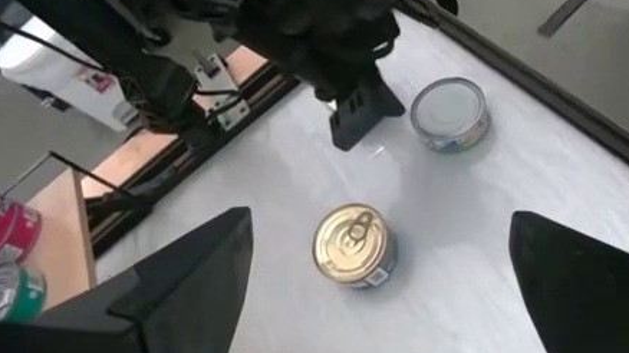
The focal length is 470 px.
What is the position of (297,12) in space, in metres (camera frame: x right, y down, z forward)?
(-0.013, -0.128, 0.357)

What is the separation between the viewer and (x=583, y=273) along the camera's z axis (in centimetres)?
7.8

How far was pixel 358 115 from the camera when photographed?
40.7cm

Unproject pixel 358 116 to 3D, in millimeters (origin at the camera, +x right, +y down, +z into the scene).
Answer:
(39, -53, 408)

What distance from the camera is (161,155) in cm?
77.0

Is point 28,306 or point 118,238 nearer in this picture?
point 28,306

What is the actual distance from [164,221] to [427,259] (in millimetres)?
414

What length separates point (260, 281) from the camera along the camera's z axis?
579mm

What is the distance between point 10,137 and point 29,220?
293.7cm

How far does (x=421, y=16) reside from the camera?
0.636m

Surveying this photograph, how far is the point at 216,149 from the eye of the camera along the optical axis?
28.79 inches

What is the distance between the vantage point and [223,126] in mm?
720

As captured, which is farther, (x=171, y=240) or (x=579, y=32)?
(x=579, y=32)

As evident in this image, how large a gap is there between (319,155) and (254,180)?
10.4 cm

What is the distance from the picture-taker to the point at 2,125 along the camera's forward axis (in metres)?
3.181

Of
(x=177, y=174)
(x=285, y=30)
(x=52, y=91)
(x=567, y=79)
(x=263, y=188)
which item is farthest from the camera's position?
(x=52, y=91)

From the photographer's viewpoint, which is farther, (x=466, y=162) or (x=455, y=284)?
(x=466, y=162)

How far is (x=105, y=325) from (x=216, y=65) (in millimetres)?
782

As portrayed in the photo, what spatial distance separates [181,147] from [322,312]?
1.247 ft

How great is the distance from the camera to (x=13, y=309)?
0.489 meters

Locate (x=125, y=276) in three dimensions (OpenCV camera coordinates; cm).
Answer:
(-2.8, 1.5, 7.2)

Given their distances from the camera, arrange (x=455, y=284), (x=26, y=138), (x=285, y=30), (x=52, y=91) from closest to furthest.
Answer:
(x=285, y=30), (x=455, y=284), (x=52, y=91), (x=26, y=138)

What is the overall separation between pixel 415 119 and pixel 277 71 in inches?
11.33
